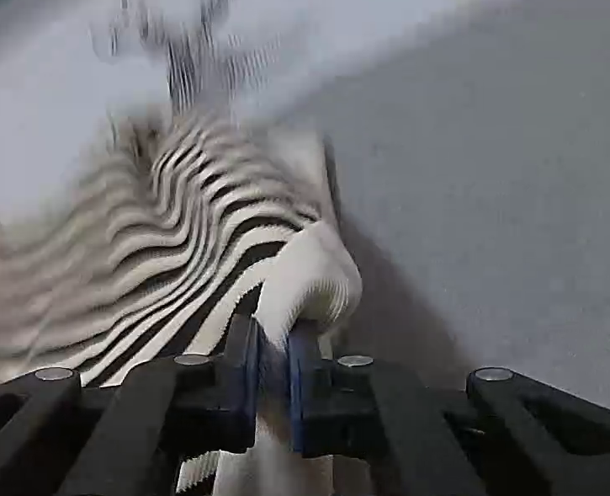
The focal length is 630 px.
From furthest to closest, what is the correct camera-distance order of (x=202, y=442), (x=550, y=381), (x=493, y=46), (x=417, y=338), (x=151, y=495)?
(x=493, y=46), (x=417, y=338), (x=550, y=381), (x=202, y=442), (x=151, y=495)

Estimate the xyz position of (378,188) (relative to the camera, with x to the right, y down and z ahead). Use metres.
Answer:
(0.038, -0.031, 0.324)

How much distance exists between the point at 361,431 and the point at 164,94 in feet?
1.285

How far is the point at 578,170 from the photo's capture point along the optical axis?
27.9 cm

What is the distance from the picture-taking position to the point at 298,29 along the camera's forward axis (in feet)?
1.359

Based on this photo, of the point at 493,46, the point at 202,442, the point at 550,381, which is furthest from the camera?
the point at 493,46

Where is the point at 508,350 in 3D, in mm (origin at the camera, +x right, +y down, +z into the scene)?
(86, 44, 254)

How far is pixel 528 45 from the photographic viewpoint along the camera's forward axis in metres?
0.328

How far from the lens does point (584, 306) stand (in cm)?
24.9

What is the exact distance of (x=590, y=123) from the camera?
0.289 m

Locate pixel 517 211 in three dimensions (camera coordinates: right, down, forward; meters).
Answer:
(0.100, -0.016, 0.284)

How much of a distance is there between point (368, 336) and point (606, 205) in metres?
0.125

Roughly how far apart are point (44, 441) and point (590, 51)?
329mm

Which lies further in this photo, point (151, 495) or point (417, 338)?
point (417, 338)

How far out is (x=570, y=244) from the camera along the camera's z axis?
0.868 ft

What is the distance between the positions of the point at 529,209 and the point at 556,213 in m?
0.013

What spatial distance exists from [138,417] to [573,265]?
0.747 feet

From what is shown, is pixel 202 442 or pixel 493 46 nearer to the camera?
pixel 202 442

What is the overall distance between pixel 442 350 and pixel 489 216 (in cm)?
6.9

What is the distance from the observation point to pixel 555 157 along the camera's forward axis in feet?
0.945

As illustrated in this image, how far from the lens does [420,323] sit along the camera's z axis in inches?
10.94

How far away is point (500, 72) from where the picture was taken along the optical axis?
0.328 m

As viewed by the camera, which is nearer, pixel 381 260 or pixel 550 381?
pixel 550 381
